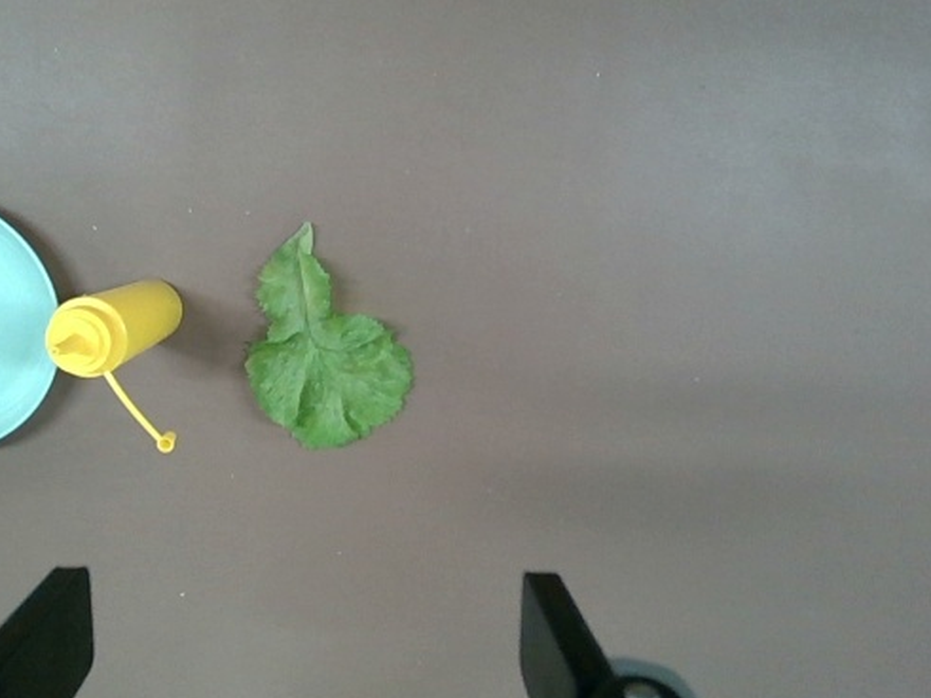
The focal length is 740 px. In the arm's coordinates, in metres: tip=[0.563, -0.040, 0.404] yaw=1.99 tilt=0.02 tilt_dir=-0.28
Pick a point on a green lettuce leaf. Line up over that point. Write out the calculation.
Green lettuce leaf: pixel (325, 361)
Going straight down, the gripper lands at: (348, 333)
Error right in the picture ≈ -0.017 m
Error up in the picture ≈ -0.022 m
Picture right, in the arm's axes = (cos(yaw), sin(yaw)) = (cos(1.99), sin(1.99)) = (-0.407, 0.913)
Picture up, in the arm's axes = (-sin(yaw), cos(yaw)) = (-0.913, -0.407)
Move = error right · picture right + error up · picture up = -0.017 · (-0.407, 0.913) + (-0.022) · (-0.913, -0.407) = (0.027, -0.007) m
New position = tip + move = (0.563, -0.040) + (0.027, -0.007) = (0.590, -0.047) m
Distance to move = √(0.027² + (-0.007)²) = 0.028 m
Lined up already (within 0.02 m)? 0.028 ≥ 0.02, so no
